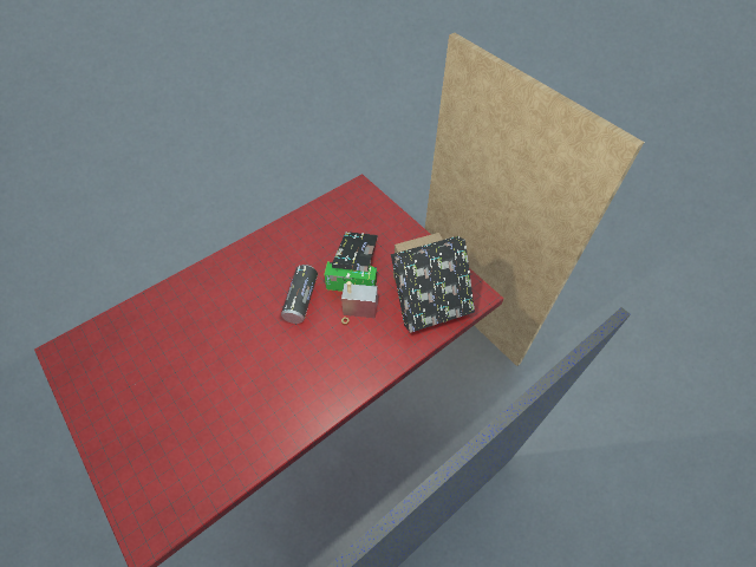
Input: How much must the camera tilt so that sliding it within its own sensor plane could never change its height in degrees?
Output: 35
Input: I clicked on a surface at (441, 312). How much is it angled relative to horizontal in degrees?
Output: 55
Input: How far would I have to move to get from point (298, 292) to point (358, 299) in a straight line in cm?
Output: 14
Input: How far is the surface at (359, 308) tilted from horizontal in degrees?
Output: 90
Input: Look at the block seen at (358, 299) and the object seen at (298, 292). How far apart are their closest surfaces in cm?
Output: 8
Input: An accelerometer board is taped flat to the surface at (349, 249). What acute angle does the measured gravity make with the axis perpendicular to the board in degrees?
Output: 24
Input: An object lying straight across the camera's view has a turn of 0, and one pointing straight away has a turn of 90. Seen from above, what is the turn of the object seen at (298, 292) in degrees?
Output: 80
